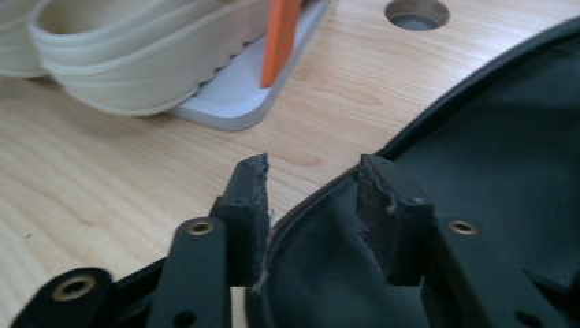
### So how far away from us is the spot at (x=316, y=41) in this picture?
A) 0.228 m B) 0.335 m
A)

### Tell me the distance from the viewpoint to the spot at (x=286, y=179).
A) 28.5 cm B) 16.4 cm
B)

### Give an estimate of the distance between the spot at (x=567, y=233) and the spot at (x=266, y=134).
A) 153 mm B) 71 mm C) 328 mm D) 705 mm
A)

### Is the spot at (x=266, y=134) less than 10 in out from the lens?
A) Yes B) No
A)

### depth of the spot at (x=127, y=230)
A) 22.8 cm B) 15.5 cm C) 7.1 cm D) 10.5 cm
B)

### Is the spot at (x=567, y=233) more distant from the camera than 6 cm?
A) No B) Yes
B)

